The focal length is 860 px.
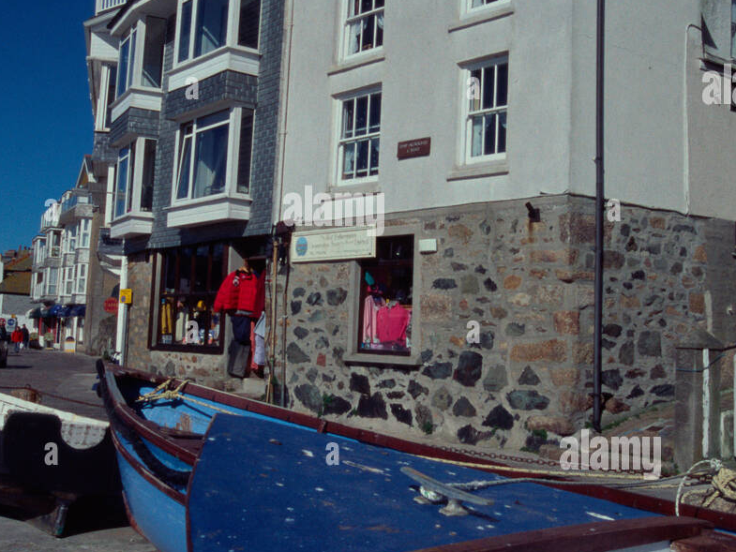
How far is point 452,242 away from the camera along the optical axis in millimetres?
13500

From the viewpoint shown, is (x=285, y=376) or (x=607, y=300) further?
(x=285, y=376)

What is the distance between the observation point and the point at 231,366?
18.0 metres

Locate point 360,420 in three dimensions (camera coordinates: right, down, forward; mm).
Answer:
(-137, 2471, 14776)

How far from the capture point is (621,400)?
12.6m

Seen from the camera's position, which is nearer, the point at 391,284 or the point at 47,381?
the point at 391,284

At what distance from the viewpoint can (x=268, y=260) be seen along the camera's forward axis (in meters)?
17.5

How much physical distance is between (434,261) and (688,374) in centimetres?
451

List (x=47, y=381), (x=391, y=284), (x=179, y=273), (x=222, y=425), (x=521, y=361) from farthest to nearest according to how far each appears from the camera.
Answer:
1. (x=47, y=381)
2. (x=179, y=273)
3. (x=391, y=284)
4. (x=521, y=361)
5. (x=222, y=425)

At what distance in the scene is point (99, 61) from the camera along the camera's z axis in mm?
28731

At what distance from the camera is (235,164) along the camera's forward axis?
716 inches

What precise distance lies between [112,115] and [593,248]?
53.5ft

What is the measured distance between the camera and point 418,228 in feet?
46.1

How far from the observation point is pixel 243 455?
569cm

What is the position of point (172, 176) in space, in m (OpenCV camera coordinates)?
(-4.73, -2.41, 20.55)

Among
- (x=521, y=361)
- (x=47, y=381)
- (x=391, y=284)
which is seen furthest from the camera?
(x=47, y=381)

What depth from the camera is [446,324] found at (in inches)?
527

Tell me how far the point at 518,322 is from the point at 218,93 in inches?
364

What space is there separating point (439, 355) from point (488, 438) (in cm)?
154

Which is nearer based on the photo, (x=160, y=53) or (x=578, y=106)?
(x=578, y=106)

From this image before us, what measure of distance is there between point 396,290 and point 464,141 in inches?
112

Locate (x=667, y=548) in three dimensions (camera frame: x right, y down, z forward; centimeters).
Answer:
(153, 139, 449)

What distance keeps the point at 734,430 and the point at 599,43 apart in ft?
19.0
